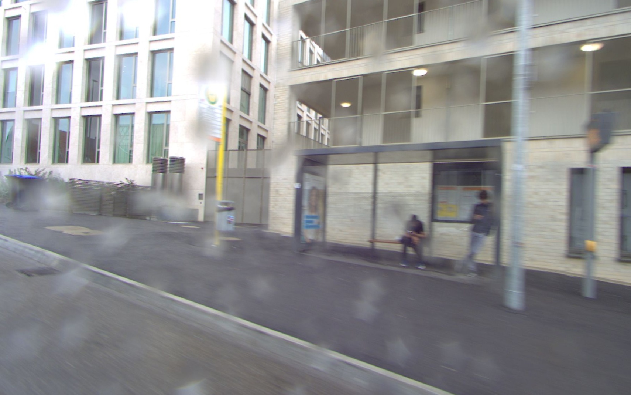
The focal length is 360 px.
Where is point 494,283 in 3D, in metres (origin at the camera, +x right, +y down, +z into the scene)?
(3.55, 1.64, 7.26)

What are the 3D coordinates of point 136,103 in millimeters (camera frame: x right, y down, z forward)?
(-11373, -5763, 23038)

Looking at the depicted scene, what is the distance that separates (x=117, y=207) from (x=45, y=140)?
15848mm

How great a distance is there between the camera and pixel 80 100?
2449cm

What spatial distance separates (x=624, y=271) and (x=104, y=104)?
27.1 meters

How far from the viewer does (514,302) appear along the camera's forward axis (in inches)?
218

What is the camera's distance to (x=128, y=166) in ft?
75.3

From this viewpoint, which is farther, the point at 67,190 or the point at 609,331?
the point at 67,190

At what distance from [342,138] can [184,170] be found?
11.9 m

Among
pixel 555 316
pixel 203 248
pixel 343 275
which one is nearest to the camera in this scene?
pixel 555 316

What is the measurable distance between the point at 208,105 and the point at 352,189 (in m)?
5.46

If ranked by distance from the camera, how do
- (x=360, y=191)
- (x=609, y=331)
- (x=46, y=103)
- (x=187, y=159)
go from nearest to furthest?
1. (x=609, y=331)
2. (x=360, y=191)
3. (x=187, y=159)
4. (x=46, y=103)

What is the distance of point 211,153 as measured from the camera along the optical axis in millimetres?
21484

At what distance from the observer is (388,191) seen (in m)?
11.5

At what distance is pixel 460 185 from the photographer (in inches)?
347

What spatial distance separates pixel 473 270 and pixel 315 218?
13.1ft

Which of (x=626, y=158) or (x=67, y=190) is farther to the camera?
(x=67, y=190)

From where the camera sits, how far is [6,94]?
27.5 m

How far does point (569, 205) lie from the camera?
9391 mm

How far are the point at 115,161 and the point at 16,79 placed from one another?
443 inches

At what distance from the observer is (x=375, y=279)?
22.2ft

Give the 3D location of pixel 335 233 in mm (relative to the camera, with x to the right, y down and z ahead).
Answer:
(659, 1152, 12252)

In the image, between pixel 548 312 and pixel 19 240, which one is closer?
pixel 548 312
